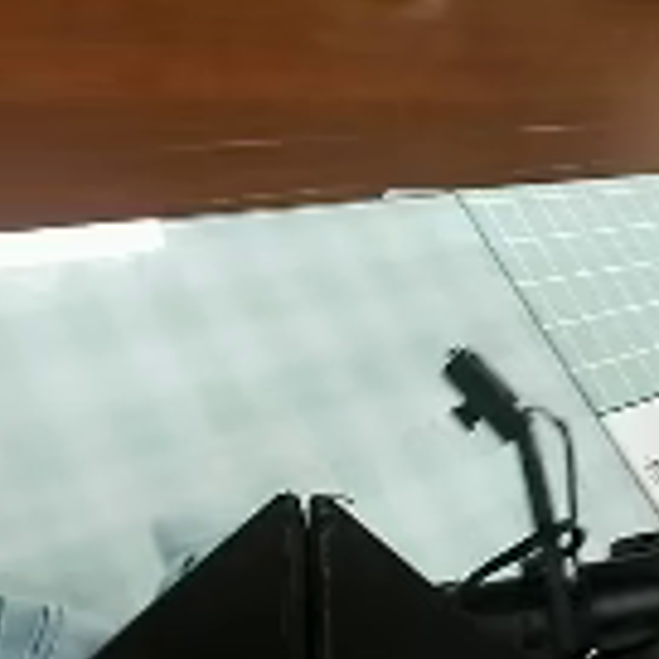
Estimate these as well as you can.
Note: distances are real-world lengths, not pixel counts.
what is distance between point (142,511) and point (482,336)
Round it.
About 41 centimeters

Determine the distance from point (12,622) to point (293,423). Round it.
About 27 centimeters

In this picture, how far from the camera is point (142,511)? Round it.
About 71 centimeters

Estimate the true distance between point (428,298) and point (593,220). Round it.
About 34 centimeters

Which of point (472,516) or point (482,336) is the shorter distance from the camera?
Point (472,516)

Along the viewing direction, how far away is point (428,298)? Round it.
About 100 centimeters

